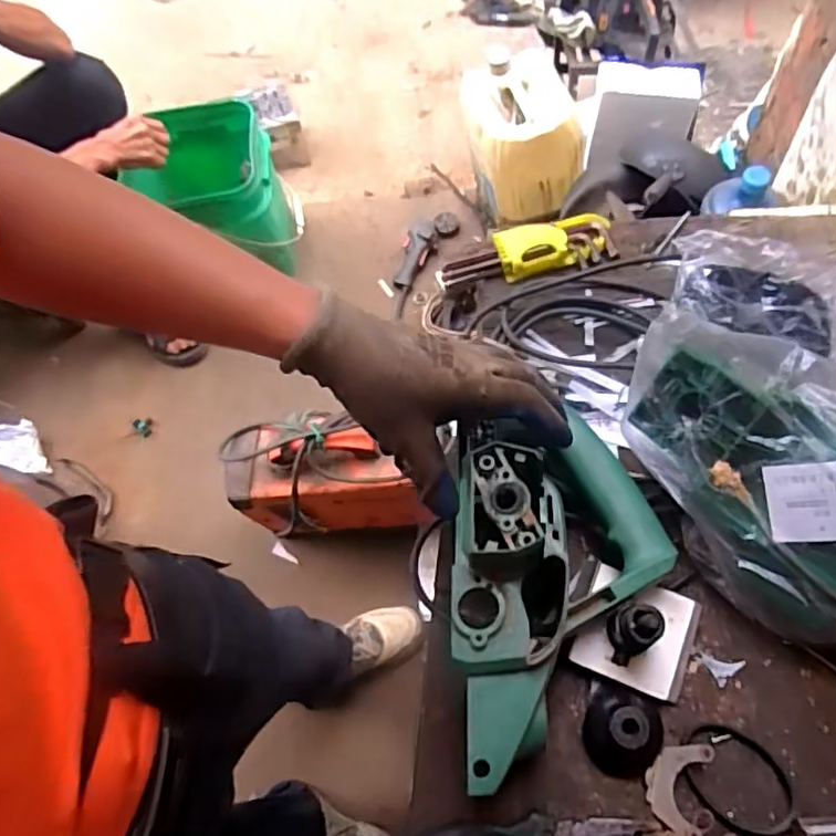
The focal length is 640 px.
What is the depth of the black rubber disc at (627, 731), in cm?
44.7
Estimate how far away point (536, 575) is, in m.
0.383
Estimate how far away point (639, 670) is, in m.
0.417
